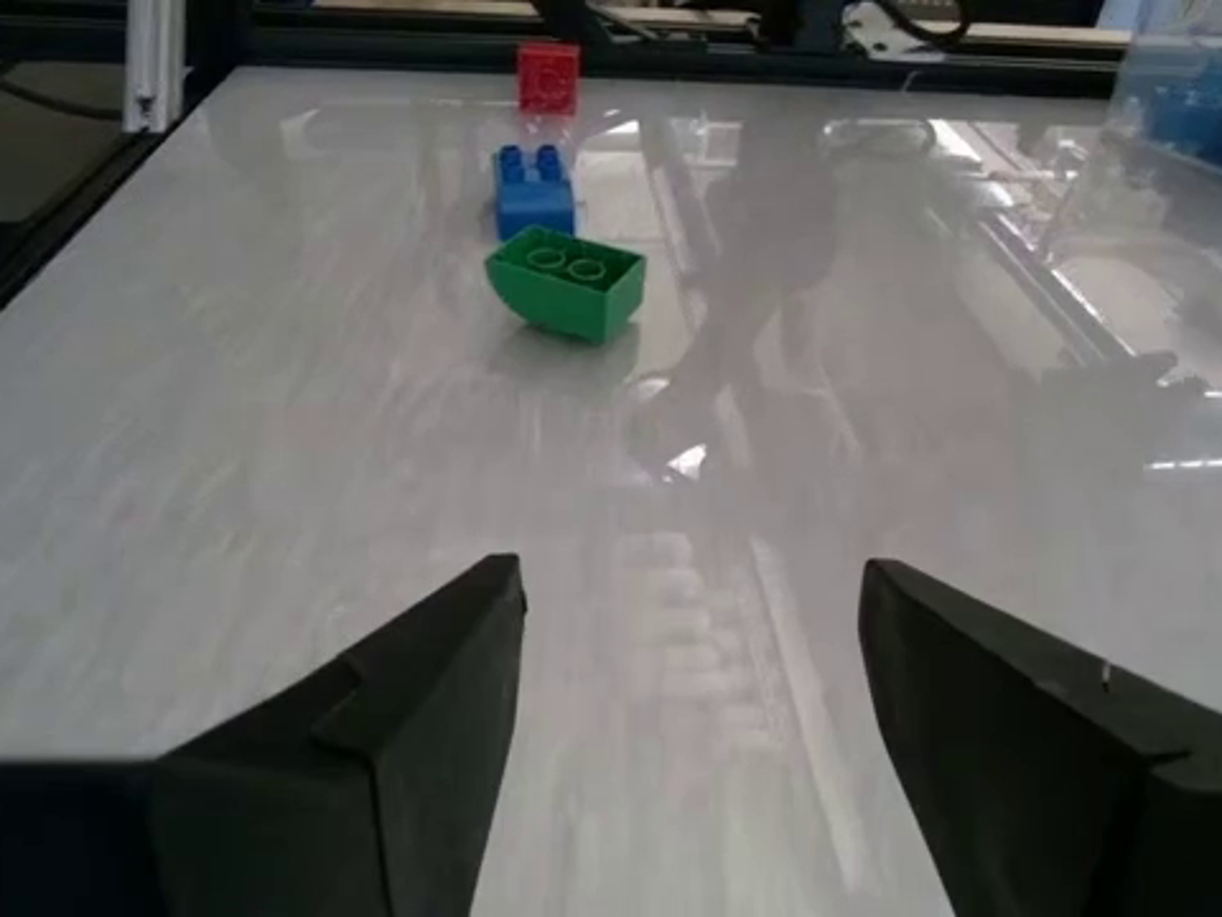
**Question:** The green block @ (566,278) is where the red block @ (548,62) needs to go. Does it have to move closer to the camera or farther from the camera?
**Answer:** Closer.

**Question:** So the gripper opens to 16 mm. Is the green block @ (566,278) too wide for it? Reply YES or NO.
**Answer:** YES.

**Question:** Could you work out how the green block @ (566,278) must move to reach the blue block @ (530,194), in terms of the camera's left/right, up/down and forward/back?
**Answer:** Left: 18 mm / up: 48 mm / forward: 60 mm.

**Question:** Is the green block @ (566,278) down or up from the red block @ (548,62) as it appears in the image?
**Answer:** Down.

